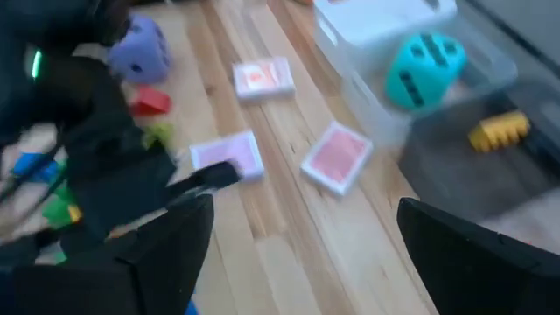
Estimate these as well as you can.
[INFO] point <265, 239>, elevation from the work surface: 0.000 meters
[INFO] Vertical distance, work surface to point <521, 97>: 0.055 meters
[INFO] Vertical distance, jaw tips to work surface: 0.255 meters
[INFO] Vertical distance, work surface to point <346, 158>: 0.018 meters
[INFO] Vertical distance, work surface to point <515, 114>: 0.029 meters
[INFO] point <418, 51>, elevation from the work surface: 0.085 meters
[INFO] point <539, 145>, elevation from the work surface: 0.020 meters
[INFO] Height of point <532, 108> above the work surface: 0.051 meters
